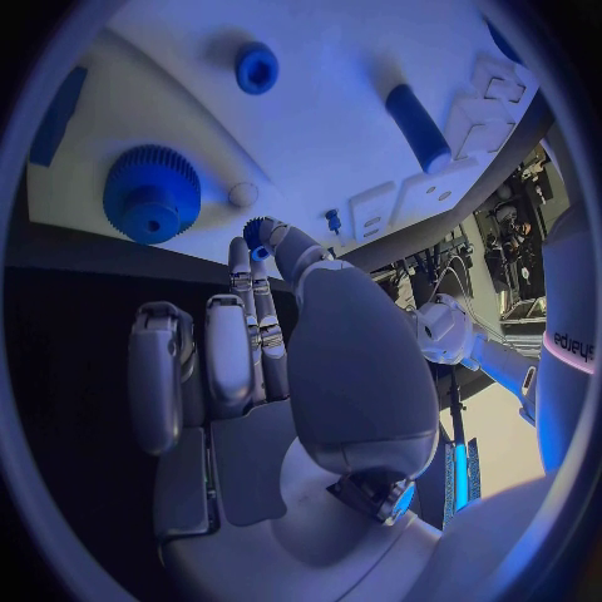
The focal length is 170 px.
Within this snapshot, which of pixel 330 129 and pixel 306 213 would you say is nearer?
pixel 330 129

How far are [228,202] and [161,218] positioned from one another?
0.176 feet

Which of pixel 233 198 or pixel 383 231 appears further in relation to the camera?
pixel 383 231

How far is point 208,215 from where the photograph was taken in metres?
0.117

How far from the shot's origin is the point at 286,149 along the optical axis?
0.081 metres

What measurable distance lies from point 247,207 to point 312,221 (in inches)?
3.14

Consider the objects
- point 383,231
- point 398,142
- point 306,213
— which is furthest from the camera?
point 383,231

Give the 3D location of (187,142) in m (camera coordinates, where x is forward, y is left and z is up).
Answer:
(0.061, 0.055, 0.064)

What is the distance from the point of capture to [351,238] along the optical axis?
0.260 metres

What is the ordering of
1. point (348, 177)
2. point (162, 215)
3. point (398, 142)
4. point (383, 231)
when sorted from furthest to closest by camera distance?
point (383, 231) > point (348, 177) > point (398, 142) > point (162, 215)

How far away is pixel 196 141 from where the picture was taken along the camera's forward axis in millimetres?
62

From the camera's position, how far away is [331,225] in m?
0.171

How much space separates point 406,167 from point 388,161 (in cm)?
3.2

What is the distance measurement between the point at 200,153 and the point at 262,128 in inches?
1.44

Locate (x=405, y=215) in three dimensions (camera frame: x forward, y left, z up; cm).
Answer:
(20.8, -16.2, 10.2)

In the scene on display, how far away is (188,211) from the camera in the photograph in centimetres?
8.5

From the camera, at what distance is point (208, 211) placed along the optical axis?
113mm

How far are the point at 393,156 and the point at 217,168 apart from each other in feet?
0.438

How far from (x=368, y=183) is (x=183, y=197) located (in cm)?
15.2

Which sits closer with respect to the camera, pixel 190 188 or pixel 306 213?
pixel 190 188

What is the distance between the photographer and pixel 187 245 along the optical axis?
140 millimetres

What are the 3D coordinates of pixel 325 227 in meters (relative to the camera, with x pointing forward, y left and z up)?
(0.202, -0.036, 0.073)

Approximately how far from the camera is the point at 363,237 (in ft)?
0.820
